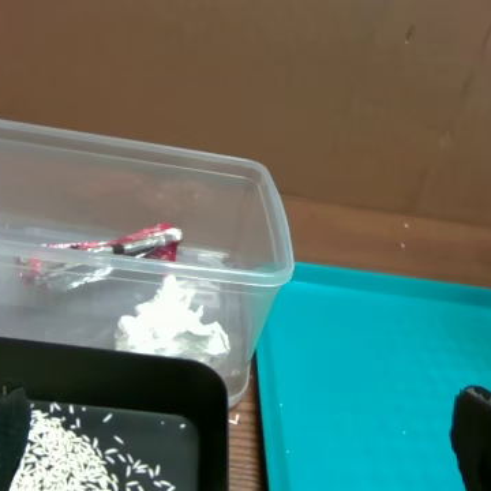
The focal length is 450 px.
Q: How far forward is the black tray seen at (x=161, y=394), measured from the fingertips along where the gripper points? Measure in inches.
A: 5.3 in from the fingertips.
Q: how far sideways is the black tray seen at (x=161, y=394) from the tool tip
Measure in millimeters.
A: 50 mm left to line up with the black tray seen at (x=161, y=394).
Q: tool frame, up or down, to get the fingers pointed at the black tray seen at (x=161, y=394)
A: To aim directly at the black tray seen at (x=161, y=394), the end effector must shift, in its own frame, down.
